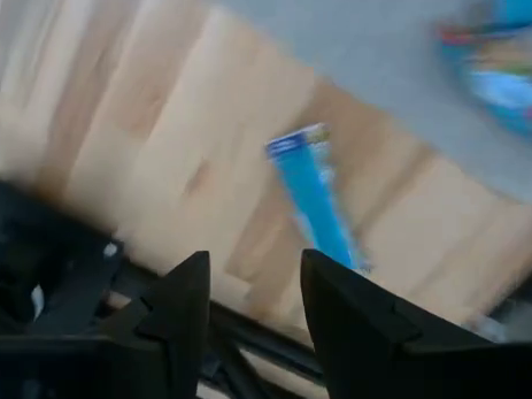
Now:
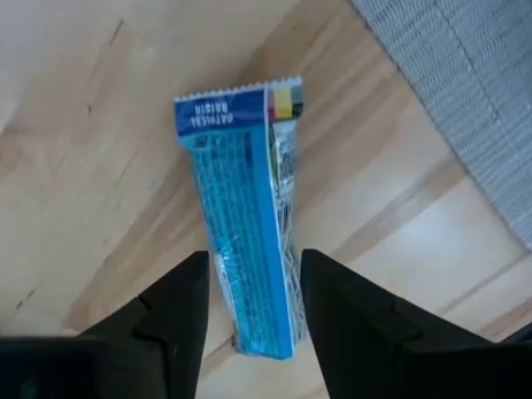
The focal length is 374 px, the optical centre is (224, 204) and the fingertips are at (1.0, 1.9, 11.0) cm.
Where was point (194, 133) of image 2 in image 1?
[277, 156]
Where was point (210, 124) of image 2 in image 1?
[284, 150]
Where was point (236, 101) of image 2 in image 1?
[295, 138]
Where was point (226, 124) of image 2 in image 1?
[292, 148]
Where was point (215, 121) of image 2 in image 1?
[286, 148]
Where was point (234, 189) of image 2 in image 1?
[300, 178]
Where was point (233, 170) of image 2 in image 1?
[298, 169]
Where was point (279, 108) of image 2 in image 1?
[317, 136]
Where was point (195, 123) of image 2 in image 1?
[277, 151]
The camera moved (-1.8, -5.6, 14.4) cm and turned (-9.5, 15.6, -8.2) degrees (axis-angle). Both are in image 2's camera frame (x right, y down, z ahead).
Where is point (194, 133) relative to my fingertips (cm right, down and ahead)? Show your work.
Same point in image 1: (277, 156)
Lens distortion: small
With the camera's turn undone = (277, 156) rotated by (9.5, -15.6, 8.2) degrees = (186, 92)
Shift in y = 92 - 133 = -41 px
Pixels from centre = 92 - 204 = -112 px
Depth = (focal length * move down - pixels from centre * move ahead) / shift = (374 * (-5.6) - (-112) * 14.4) / (-41) = (-2094.4 - (-1612.8)) / (-41) = -481.6 / (-41) = 11.7 cm
Right of the camera = (x - centre x) * depth / focal length = (194 - 224) * 11.7 / 374 = -0.9 cm
Down from the camera = (y - centre y) * depth / focal length = (133 - 204) * 11.7 / 374 = -2.2 cm
From the fingertips = (right, down, depth) - fingertips = (-0.9, -2.2, 11.7) - (1.0, 1.9, 11.0) = (-1.9, -4.1, 0.7) cm
Between the fingers? no
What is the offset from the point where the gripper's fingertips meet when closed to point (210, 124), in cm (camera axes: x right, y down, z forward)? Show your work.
Same point in image 1: (284, 150)
Lens distortion: small
With the camera's turn undone = (284, 150) rotated by (9.5, -15.6, 8.2) degrees = (194, 87)
Shift in y = 87 - 124 = -37 px
Pixels from centre = 87 - 204 = -117 px
Depth = (focal length * move down - pixels from centre * move ahead) / shift = (374 * (-5.6) - (-117) * 14.4) / (-37) = (-2094.4 - (-1684.8)) / (-37) = -409.6 / (-37) = 11.1 cm
Right of the camera = (x - centre x) * depth / focal length = (210 - 224) * 11.1 / 374 = -0.4 cm
Down from the camera = (y - centre y) * depth / focal length = (124 - 204) * 11.1 / 374 = -2.4 cm
From the fingertips = (right, down, depth) - fingertips = (-0.4, -2.4, 11.1) - (1.0, 1.9, 11.0) = (-1.4, -4.3, 0.1) cm
Between the fingers? no
